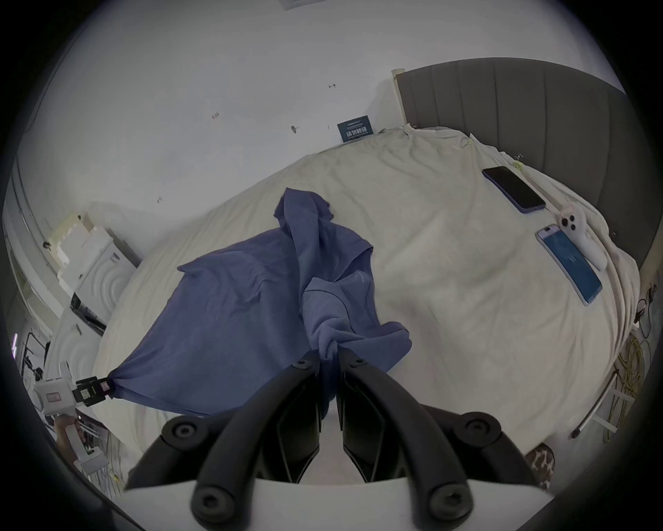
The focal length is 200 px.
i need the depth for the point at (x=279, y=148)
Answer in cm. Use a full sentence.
The distance between the lens and the point at (x=279, y=148) is 91.7 cm.

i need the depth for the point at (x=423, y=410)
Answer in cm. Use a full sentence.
The distance between the lens and the point at (x=423, y=410) is 5.1 cm.

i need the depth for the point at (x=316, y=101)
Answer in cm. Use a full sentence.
The distance between the lens and the point at (x=316, y=101) is 77.4 cm.

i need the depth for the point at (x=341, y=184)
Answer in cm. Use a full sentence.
The distance between the lens and the point at (x=341, y=184) is 51.0 cm.

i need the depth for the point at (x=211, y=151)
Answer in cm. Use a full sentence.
The distance between the lens and the point at (x=211, y=151) is 83.6 cm.

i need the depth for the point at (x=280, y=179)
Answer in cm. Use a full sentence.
The distance between the lens and the point at (x=280, y=179) is 78.8 cm.

